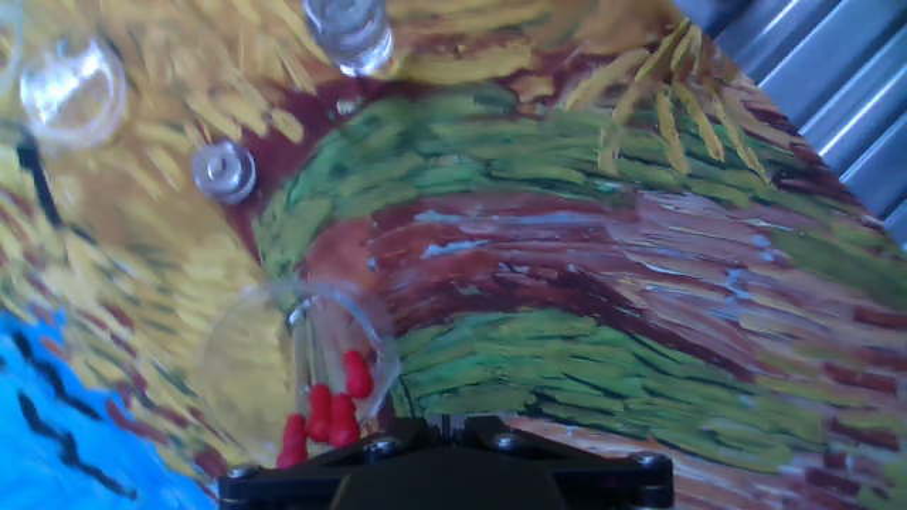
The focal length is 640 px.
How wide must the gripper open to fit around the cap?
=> That'd be about 3.8 centimetres.
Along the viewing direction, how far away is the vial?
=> I'd estimate 34.0 centimetres.
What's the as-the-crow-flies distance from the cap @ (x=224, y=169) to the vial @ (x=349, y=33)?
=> It comes to 12.5 centimetres.
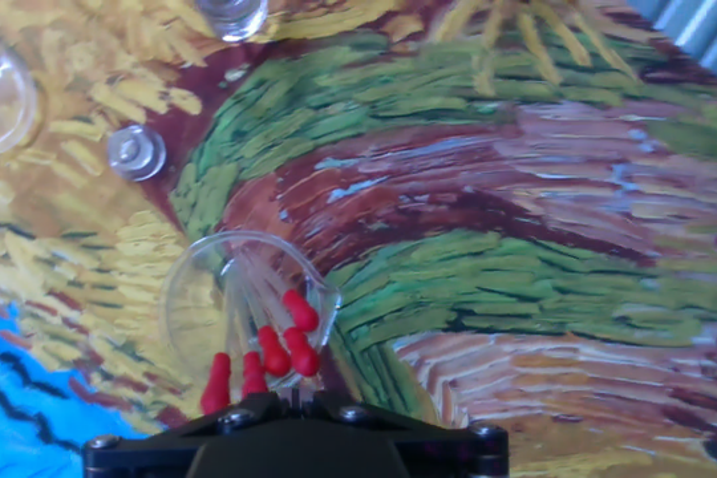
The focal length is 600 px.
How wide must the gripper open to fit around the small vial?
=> That'd be about 4.0 centimetres.
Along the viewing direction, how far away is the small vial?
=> I'd estimate 40.6 centimetres.
